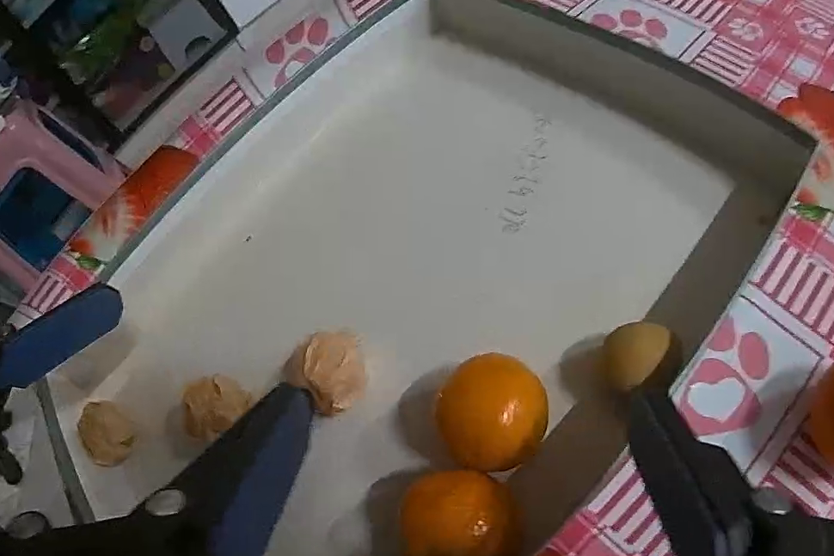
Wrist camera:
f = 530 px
| Distance (the white tray at (367, 204), the orange at (491, 406)) (millimeters) | 115 |
| the orange at (491, 406) span across (millimeters) | 33 |
| far object the white tray vs the orange at (491, 406) | white tray |
| depth at the tangerine at (458, 519) (millimeters) | 127 |
